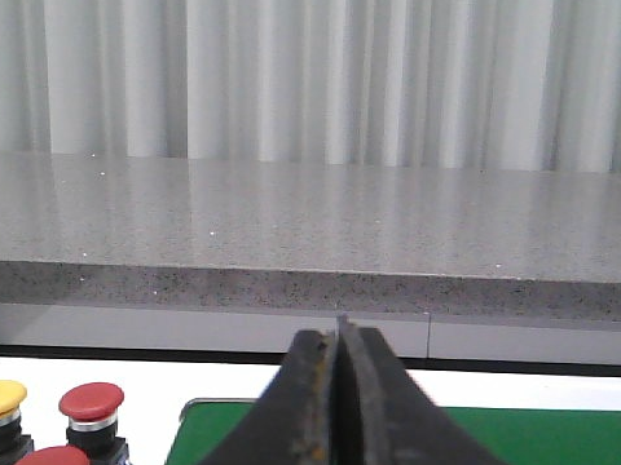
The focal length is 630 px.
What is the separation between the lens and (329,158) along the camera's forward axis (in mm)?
1190

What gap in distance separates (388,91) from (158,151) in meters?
0.460

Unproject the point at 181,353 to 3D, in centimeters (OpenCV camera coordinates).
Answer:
(-12.5, 11.8, 62.5)

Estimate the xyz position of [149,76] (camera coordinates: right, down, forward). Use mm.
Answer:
(-296, -287, 1180)

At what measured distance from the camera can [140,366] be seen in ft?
1.994

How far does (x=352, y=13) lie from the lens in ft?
3.660

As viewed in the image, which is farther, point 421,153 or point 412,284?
point 421,153

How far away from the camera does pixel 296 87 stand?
117.2 cm

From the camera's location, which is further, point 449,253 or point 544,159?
point 544,159

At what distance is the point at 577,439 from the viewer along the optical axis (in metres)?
0.371

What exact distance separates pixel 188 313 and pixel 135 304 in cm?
5.0

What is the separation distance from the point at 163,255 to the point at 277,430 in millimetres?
561

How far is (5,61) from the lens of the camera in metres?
1.193

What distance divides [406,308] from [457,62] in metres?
0.669

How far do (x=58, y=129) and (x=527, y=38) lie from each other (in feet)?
2.839

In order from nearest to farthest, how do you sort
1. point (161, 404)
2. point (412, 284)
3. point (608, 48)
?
point (161, 404)
point (412, 284)
point (608, 48)

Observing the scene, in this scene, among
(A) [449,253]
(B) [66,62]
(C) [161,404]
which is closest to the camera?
(C) [161,404]

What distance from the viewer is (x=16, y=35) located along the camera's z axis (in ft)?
3.880

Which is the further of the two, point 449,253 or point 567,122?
point 567,122

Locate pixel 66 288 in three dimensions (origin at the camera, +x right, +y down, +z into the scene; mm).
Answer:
(-229, 53, 609)

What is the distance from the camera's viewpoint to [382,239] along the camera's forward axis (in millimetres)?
687

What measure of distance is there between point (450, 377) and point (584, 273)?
157 mm

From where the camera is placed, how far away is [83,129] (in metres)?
1.214
